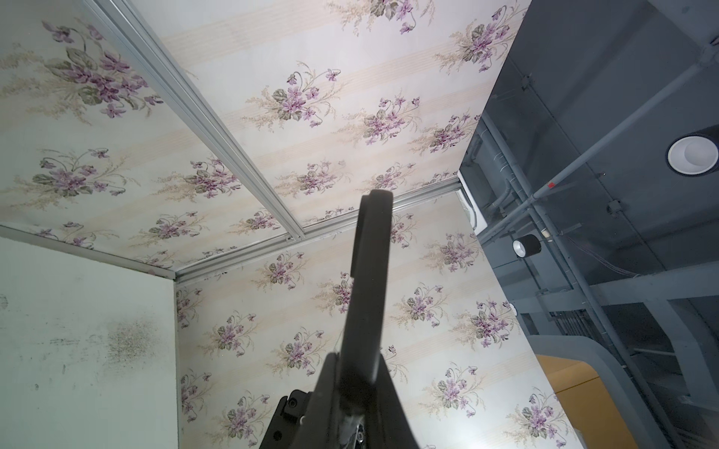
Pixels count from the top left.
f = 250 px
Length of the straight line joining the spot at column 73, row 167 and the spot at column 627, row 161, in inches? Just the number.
127.8
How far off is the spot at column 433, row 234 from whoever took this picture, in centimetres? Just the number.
83.7
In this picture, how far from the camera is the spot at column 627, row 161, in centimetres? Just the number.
210.9
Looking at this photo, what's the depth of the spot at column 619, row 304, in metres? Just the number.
1.999
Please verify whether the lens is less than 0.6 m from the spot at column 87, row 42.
yes
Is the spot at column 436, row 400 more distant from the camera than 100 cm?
no
